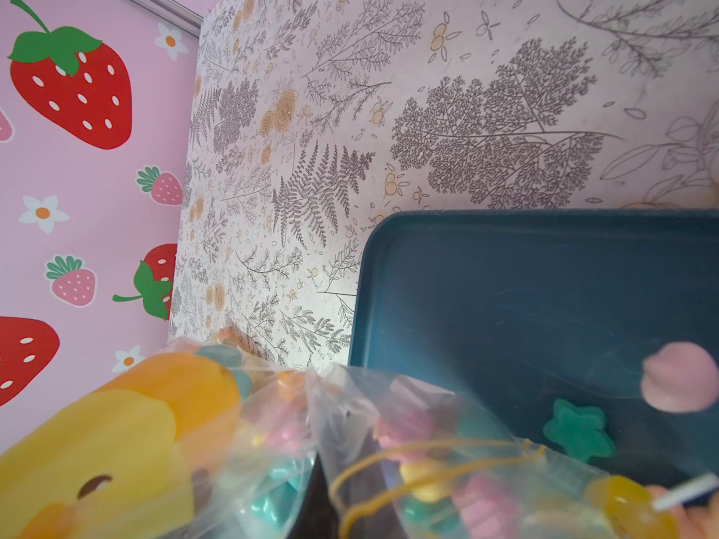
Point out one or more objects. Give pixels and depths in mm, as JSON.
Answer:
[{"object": "green star", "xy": [578, 430], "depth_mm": 136}, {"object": "tray", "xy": [572, 290], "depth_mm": 147}]

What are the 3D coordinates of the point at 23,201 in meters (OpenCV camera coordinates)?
(-0.581, -0.109, 0.488)

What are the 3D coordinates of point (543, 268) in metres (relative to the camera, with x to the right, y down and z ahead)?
(0.091, -0.001, 0.156)

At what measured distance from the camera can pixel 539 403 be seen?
0.499 ft

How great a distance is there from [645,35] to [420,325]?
0.558 feet

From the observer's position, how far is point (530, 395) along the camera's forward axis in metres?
0.156

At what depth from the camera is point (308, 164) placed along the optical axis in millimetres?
308

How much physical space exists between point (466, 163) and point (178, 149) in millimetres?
676

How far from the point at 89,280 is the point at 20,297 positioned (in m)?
0.097

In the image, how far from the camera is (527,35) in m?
0.172

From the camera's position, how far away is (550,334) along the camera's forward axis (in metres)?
0.151

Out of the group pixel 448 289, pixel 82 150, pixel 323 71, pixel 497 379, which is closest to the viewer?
pixel 497 379

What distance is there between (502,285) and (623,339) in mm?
52

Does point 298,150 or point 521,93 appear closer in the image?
point 521,93

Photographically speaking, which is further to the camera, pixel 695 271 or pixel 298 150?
pixel 298 150

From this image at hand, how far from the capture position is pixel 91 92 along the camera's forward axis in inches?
20.87

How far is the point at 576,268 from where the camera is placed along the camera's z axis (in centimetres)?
14.6

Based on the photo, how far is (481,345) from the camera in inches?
6.88
